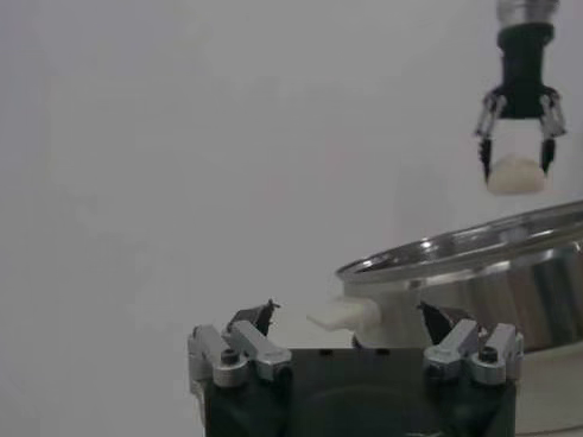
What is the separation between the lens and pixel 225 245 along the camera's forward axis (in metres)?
0.617

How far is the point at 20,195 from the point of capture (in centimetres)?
56.2

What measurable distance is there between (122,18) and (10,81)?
0.180 m

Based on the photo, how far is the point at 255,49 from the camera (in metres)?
0.667

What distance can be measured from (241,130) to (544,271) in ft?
1.658

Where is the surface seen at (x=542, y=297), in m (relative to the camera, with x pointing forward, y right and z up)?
(0.236, 0.161, -0.051)

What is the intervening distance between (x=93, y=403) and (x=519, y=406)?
0.539 metres

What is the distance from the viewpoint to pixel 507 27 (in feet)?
1.543

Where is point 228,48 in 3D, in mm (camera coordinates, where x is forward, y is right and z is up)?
(655, -101, 278)

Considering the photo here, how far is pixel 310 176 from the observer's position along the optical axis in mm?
668

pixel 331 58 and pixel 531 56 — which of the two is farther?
pixel 331 58

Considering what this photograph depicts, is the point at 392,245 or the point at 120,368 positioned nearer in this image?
the point at 120,368

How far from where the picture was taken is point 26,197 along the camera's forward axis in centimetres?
56.3

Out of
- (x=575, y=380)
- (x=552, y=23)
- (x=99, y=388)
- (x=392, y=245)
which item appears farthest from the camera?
(x=392, y=245)

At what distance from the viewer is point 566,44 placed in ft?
2.892

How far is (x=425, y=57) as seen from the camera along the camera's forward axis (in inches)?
29.56

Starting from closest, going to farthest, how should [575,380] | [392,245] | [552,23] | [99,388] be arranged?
1. [575,380]
2. [552,23]
3. [99,388]
4. [392,245]

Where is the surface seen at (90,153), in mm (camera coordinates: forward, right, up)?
(586, -285, 92)

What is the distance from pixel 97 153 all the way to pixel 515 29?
1.923ft

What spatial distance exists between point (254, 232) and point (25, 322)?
12.92 inches

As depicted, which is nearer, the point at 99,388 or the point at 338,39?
the point at 99,388

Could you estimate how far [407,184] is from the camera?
71.7 centimetres

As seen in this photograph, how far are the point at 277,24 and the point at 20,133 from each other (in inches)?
16.74
